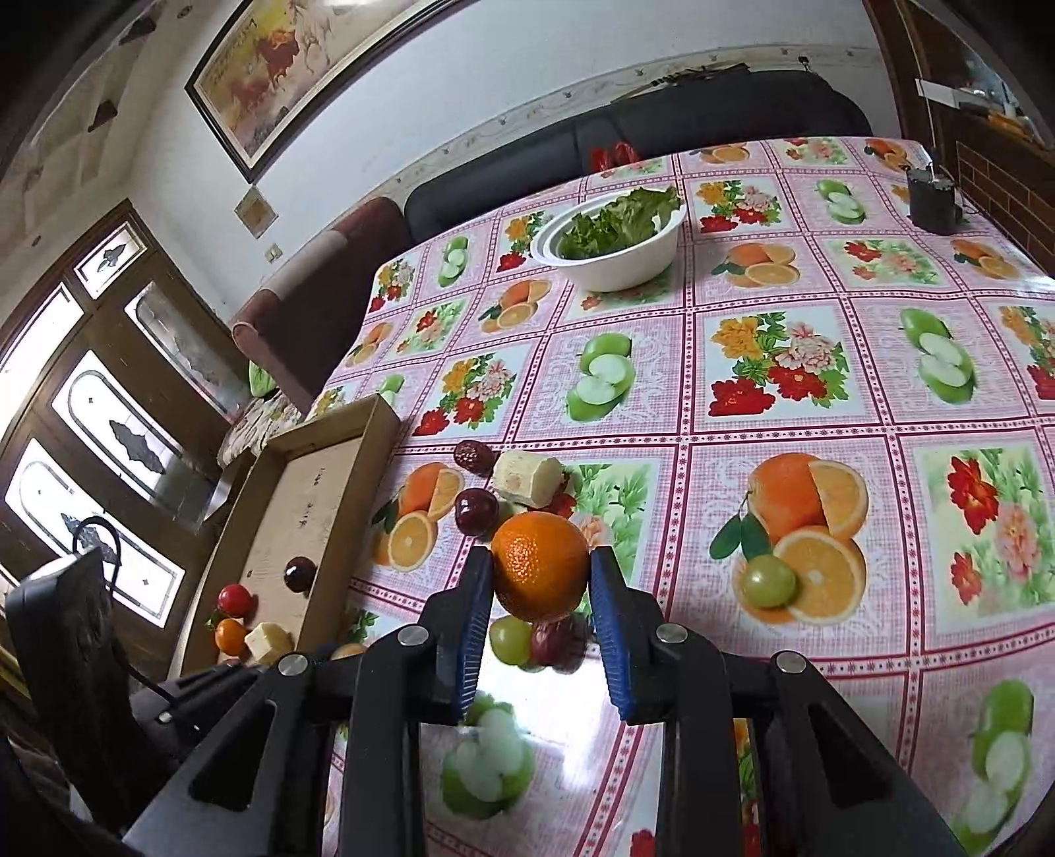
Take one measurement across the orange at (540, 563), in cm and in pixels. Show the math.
Real size ≈ 3.4 cm
Opposite edges: (540, 511), (540, 621)
Size in pixels = 621 - 511 = 110 px
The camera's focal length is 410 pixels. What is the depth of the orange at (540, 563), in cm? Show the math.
Distance from the camera = focal length · real size / size in pixels = 410 · 3.4 / 110 = 12.7 cm
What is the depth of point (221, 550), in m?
0.326
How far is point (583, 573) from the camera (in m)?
0.117
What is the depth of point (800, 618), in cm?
13.6
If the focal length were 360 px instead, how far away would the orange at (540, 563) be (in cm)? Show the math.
Distance from the camera = focal length · real size / size in pixels = 360 · 3.4 / 110 = 11.1 cm
